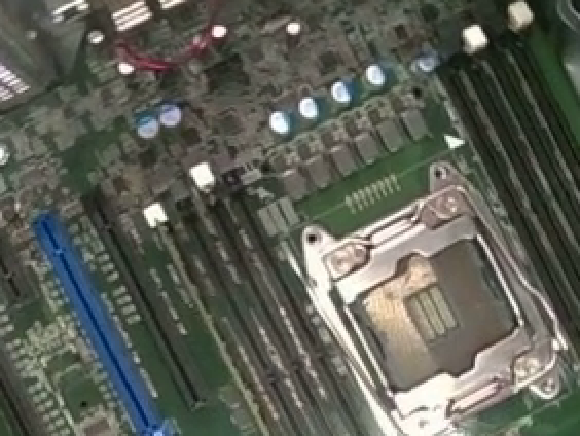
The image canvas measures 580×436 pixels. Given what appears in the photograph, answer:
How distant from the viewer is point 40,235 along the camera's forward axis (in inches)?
11.85

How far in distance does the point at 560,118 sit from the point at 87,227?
189 millimetres

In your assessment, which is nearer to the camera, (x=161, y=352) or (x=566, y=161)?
(x=161, y=352)

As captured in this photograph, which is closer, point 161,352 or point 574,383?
point 161,352

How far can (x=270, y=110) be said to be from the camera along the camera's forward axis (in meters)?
0.318

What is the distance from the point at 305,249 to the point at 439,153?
0.215ft

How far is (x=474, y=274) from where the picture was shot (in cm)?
31.9

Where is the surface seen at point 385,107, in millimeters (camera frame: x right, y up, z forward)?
(37, 43, 321)

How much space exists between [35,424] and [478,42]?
221 mm

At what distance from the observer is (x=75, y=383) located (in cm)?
30.7

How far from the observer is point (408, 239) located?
1.025 feet

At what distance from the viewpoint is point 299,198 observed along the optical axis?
1.024 ft

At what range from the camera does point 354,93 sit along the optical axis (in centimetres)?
32.0

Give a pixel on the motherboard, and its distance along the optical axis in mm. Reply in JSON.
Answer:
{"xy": [237, 340], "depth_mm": 313}

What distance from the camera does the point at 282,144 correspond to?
1.040ft

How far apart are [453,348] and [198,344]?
3.91 inches

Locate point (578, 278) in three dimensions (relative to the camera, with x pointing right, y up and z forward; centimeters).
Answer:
(11.5, -2.4, 32.2)
